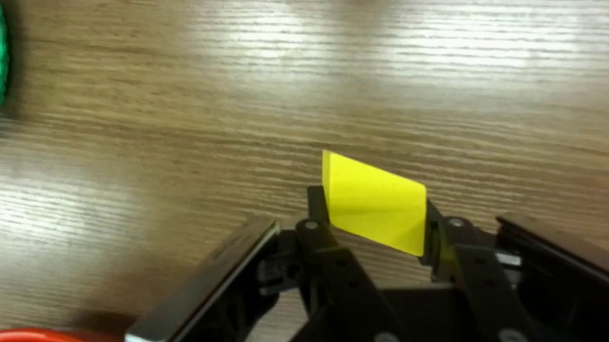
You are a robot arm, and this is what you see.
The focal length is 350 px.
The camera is 20.4 cm above the table.
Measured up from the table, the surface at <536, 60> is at 0.0 cm.
